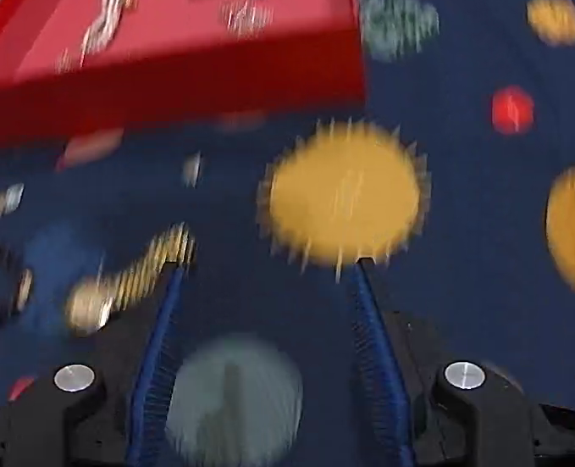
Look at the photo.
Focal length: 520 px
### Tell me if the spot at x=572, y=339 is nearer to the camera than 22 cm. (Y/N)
Y

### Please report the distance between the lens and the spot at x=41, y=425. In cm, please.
6.9

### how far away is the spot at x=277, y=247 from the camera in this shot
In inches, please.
8.2

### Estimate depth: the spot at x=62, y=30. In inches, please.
13.5

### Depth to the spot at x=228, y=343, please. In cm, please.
19.1

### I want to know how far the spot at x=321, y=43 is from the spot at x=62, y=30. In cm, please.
23.5

